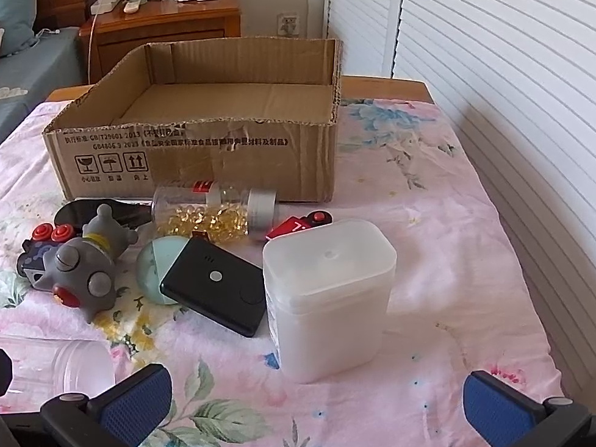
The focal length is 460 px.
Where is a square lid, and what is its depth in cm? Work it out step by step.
Pixel: (329, 297)
Edges: (265, 281), (393, 248)
Size in the image = sqrt((393 - 265)^2 + (281 - 248)^2) = 132 px
Real size: about 6.7 cm
Depth = focal length * real size / size in the image = 460 * 6.7 / 132 = 23.3 cm
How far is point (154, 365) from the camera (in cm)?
12.6
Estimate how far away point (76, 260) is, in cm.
27.0
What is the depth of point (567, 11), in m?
0.395
